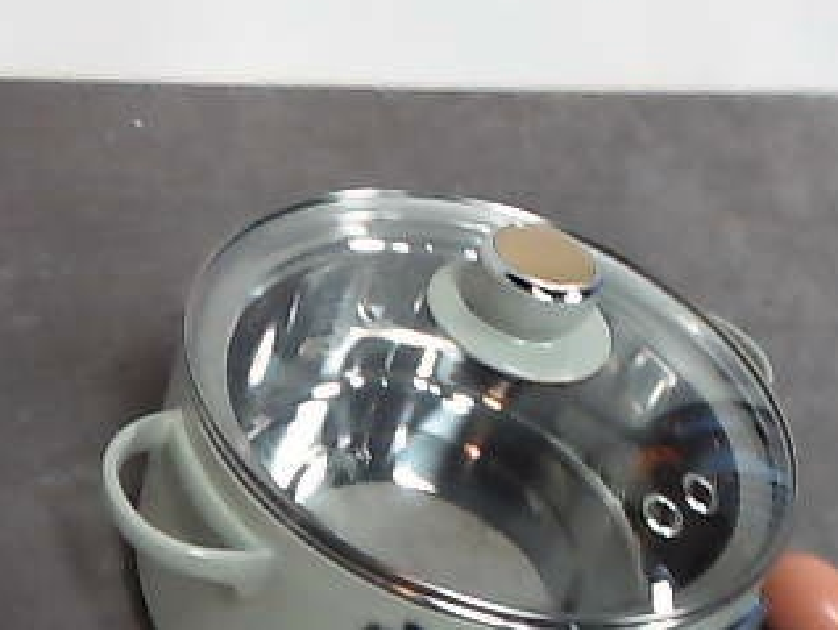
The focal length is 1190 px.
The lid at pixel (462, 409) — real length?
A) 23 centimetres B) 8 centimetres C) 13 centimetres D) 5 centimetres
A) 23 centimetres
For this image, determine the depth of the lid at pixel (462, 409).
A) 55 centimetres B) 17 centimetres C) 31 centimetres D) 99 centimetres
A) 55 centimetres
Checking: how far is the egg at pixel (820, 612) from the lid at pixel (462, 409)?
A) 53 centimetres B) 19 centimetres C) 12 centimetres D) 32 centimetres
B) 19 centimetres
